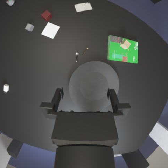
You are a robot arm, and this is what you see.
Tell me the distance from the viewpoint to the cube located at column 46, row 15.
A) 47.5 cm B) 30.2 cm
B) 30.2 cm
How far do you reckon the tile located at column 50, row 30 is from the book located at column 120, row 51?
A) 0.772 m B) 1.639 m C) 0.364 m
C) 0.364 m
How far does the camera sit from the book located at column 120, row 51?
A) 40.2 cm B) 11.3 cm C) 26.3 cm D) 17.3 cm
A) 40.2 cm
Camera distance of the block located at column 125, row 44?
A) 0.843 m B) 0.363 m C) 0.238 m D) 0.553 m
B) 0.363 m
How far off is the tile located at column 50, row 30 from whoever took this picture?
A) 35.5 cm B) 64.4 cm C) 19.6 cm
A) 35.5 cm
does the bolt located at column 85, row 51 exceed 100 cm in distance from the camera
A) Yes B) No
B) No
